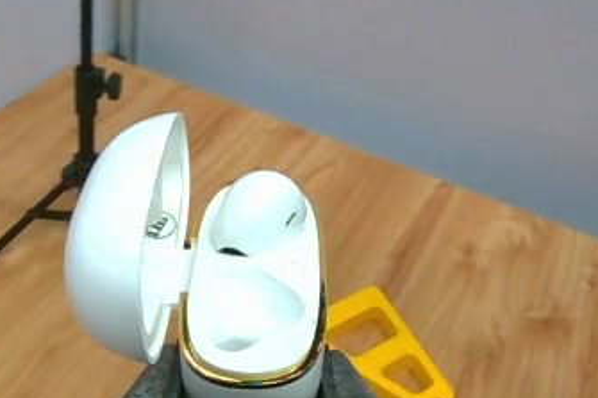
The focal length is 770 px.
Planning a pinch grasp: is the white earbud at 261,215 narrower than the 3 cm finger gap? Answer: Yes.
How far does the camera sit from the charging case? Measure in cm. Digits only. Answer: 11.9
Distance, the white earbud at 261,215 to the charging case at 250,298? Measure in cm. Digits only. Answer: 1.8
